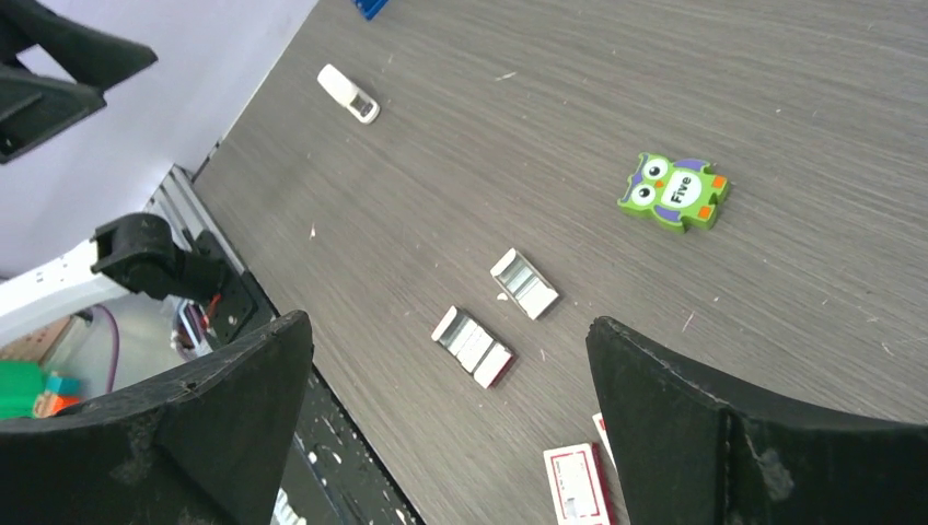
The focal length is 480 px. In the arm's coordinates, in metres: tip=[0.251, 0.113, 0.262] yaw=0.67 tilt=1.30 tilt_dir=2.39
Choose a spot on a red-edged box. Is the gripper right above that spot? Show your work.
Red-edged box: pixel (571, 462)
Going straight down, the gripper lands at: (610, 402)
Offset right in the picture ≈ -0.030 m
Offset up in the picture ≈ -0.041 m
Picture right, in the arm's axes = (cos(yaw), sin(yaw)) = (cos(0.67), sin(0.67)) = (0.784, 0.621)
Picture up, in the arm's axes = (-sin(yaw), cos(yaw)) = (-0.621, 0.784)
Move = offset right × picture right + offset up × picture up = -0.030 × (0.784, 0.621) + (-0.041) × (-0.621, 0.784) = (0.002, -0.051) m
New position = tip + move = (0.251, 0.113) + (0.002, -0.051) = (0.253, 0.062) m
Length of the move = √(0.002² + (-0.051)²) = 0.051 m
Lined up (within 0.02 m)? 0.051 ≥ 0.02, so no
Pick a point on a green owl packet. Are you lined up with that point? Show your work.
Green owl packet: pixel (674, 194)
Going straight down, the gripper lands at: (610, 402)
Offset right in the picture ≈ 0.071 m
Offset up in the picture ≈ 0.146 m
Picture right, in the arm's axes = (cos(yaw), sin(yaw)) = (cos(0.67), sin(0.67)) = (0.784, 0.621)
Picture up, in the arm's axes = (-sin(yaw), cos(yaw)) = (-0.621, 0.784)
Move = offset right × picture right + offset up × picture up = 0.071 × (0.784, 0.621) + 0.146 × (-0.621, 0.784) = (-0.035, 0.159) m
New position = tip + move = (0.251, 0.113) + (-0.035, 0.159) = (0.216, 0.272) m
Length of the move = √((-0.035)² + 0.159²) = 0.163 m
Lined up (within 0.02 m)? 0.163 ≥ 0.02, so no
